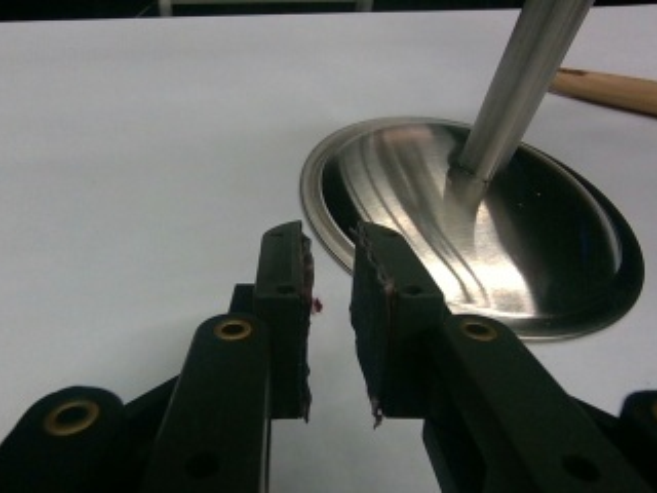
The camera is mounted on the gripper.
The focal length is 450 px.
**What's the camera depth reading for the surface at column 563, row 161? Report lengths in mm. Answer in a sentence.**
The surface at column 563, row 161 sits about 250mm away.

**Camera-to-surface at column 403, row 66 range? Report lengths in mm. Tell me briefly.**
Approximately 314mm.

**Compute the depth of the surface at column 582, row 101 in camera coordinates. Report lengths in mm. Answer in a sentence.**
That's 312mm.

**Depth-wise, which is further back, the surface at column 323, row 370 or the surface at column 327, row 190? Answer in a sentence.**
It would be the surface at column 327, row 190.

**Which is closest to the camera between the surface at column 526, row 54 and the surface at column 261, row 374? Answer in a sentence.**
The surface at column 261, row 374 is nearer the lens.

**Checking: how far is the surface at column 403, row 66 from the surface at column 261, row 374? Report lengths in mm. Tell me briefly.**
approx 297mm

